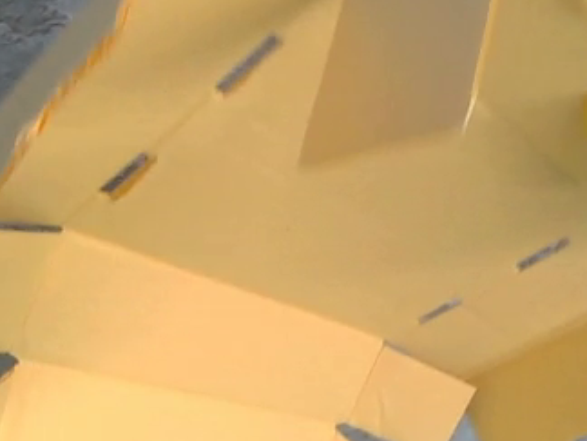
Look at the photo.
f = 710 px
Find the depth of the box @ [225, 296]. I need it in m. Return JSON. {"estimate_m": 0.233}
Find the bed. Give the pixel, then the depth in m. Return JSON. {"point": null, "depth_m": null}
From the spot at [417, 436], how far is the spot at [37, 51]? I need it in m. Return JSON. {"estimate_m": 0.261}
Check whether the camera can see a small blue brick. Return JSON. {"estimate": false}
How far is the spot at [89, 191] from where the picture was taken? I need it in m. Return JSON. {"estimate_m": 0.179}
